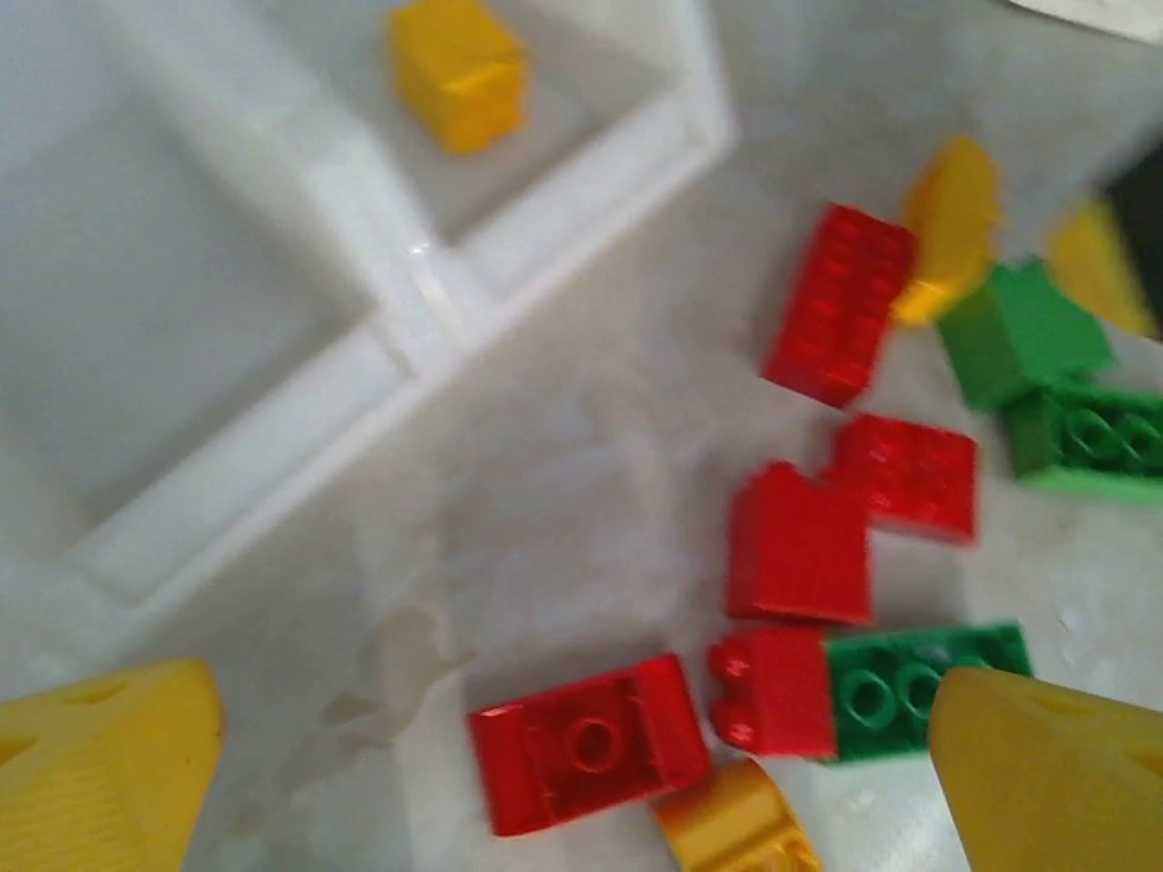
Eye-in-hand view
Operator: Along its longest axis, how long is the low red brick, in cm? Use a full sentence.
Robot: The object referred to as the low red brick is roughly 5.9 centimeters long.
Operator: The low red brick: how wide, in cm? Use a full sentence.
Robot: To grasp the low red brick, the gripper must open about 3.1 centimeters.
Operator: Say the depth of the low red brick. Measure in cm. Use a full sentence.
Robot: The low red brick lies at roughly 18.6 centimeters from the camera.
